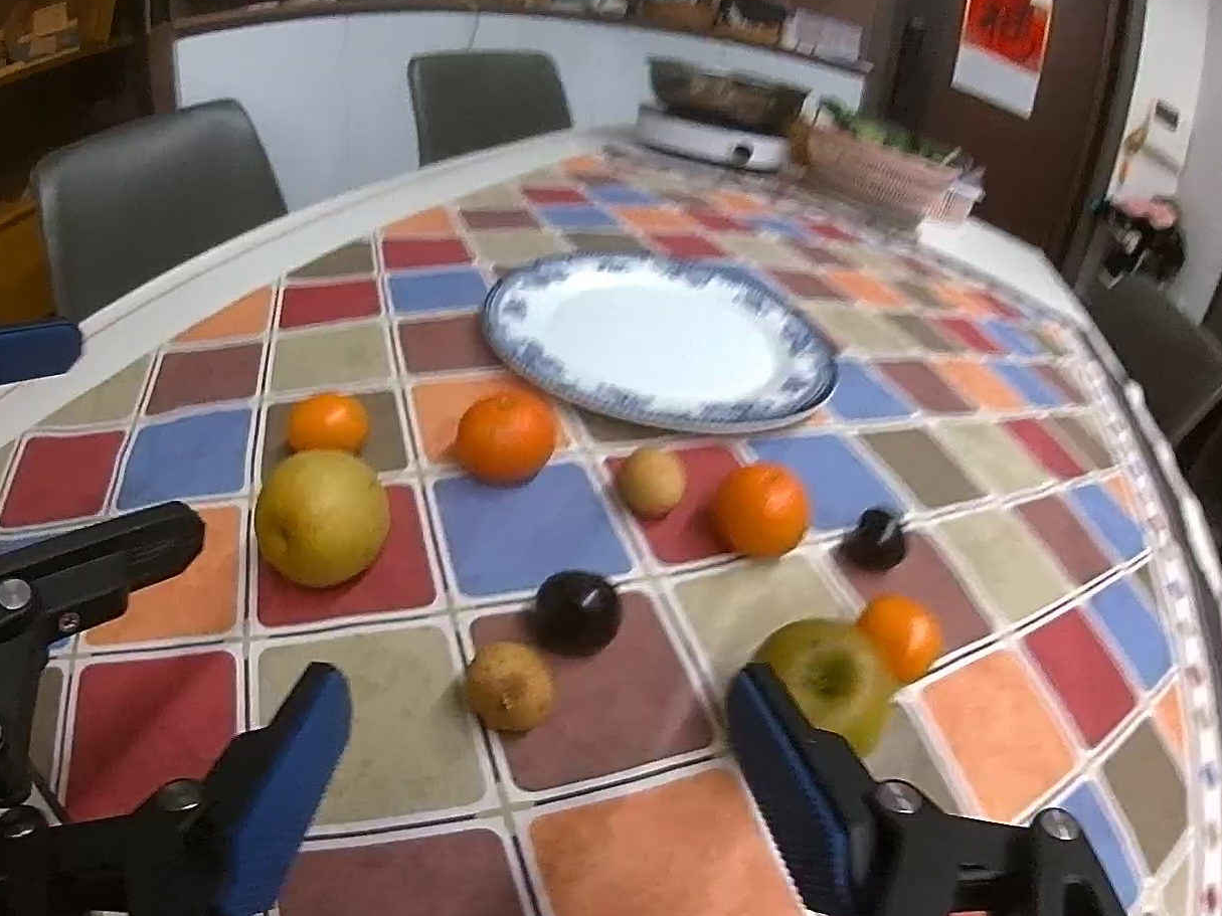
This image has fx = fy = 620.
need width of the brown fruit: about 27 mm
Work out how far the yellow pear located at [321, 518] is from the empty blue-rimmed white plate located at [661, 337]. about 250 mm
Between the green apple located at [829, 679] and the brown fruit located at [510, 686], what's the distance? about 92 mm
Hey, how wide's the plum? about 32 mm
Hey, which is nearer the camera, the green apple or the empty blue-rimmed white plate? the green apple
